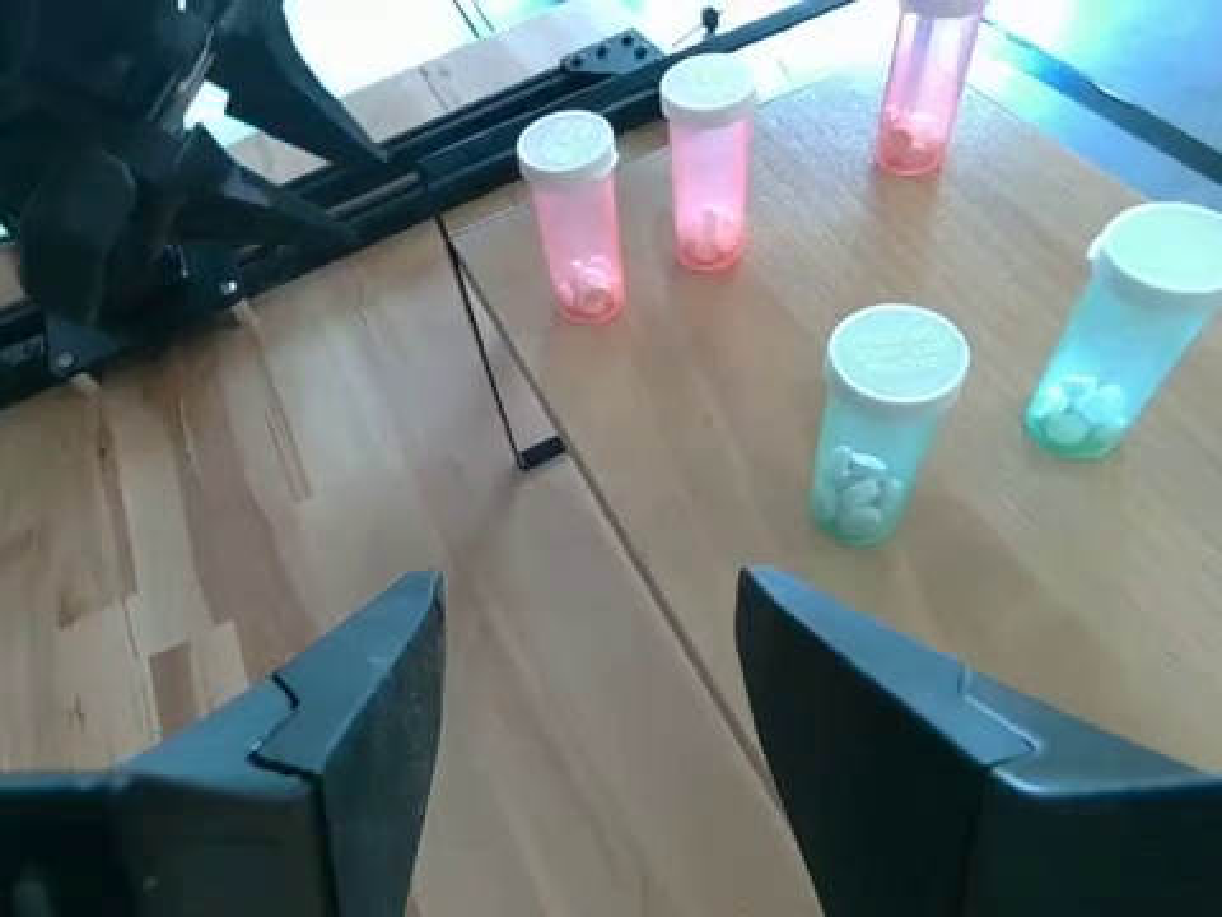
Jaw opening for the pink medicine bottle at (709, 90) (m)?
0.021 m
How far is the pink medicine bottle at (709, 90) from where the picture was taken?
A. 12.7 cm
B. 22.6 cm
B
